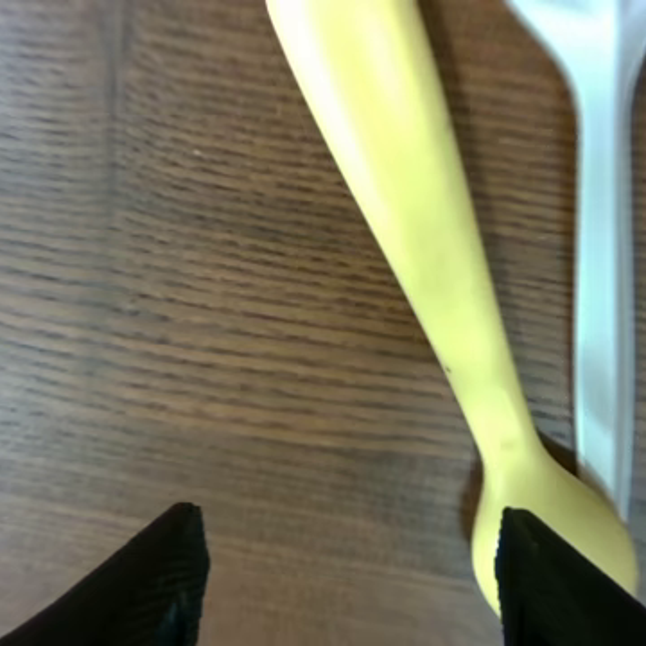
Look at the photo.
Q1. Reading this photo right to left, which comes first, the yellow spoon located at (352, 42) or the white spoon located at (596, 33)?
A1. The white spoon.

Q2. To line the yellow spoon located at (352, 42) up horizontally with the white spoon located at (596, 33) in the image, which way should it not slide, right or left?
A2. Left.

